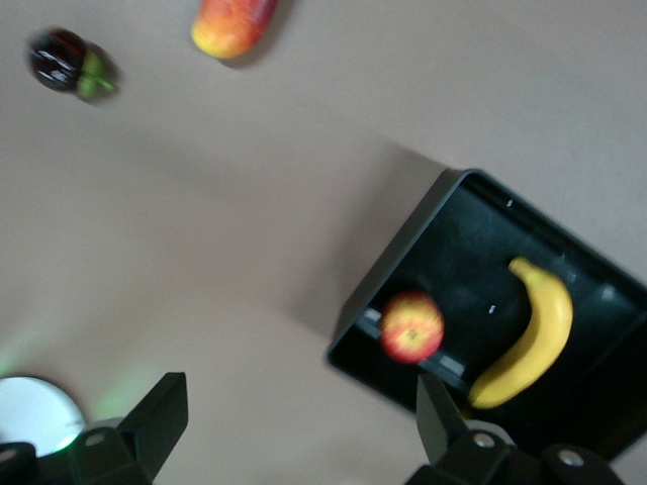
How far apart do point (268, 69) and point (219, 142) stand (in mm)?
97

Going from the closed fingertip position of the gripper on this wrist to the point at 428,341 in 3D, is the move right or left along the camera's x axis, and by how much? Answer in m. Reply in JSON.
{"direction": "right", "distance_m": 0.118}

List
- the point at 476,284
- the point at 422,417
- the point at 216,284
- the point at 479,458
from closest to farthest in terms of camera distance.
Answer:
the point at 479,458 → the point at 422,417 → the point at 476,284 → the point at 216,284

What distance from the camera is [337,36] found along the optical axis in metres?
0.401

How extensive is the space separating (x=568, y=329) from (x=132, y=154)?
21.23 inches

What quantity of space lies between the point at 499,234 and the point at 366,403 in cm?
28.4

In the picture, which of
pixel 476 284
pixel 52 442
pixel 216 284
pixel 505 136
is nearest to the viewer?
pixel 505 136

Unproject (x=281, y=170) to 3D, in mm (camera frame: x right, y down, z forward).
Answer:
(-52, -88, 449)

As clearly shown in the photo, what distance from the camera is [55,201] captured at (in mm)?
486

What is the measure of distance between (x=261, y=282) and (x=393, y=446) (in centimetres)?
30.2

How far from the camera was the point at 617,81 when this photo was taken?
0.391 m

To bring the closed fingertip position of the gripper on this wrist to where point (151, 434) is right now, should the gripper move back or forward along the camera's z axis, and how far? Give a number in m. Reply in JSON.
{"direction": "back", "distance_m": 0.044}

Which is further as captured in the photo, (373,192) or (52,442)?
(52,442)

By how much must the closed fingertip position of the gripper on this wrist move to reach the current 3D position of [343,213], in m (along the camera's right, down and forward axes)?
(0.030, -0.101, 0.294)

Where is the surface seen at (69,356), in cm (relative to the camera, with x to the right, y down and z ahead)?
(-36.9, 15.7, 55.6)

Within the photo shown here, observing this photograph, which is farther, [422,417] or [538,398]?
[538,398]

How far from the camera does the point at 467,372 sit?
1.656 ft

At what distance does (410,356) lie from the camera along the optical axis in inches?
16.75

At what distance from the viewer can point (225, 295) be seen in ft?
1.654

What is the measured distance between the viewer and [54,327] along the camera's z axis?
54.4 cm

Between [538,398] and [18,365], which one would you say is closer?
[538,398]

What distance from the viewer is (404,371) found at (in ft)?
1.636

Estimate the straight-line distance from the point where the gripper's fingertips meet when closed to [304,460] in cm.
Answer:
48.2

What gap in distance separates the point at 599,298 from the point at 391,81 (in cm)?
35.2

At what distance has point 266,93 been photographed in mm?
424

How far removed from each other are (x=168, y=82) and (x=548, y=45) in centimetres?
39.9

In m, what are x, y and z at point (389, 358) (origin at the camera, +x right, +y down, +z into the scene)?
(0.081, 0.143, 0.504)
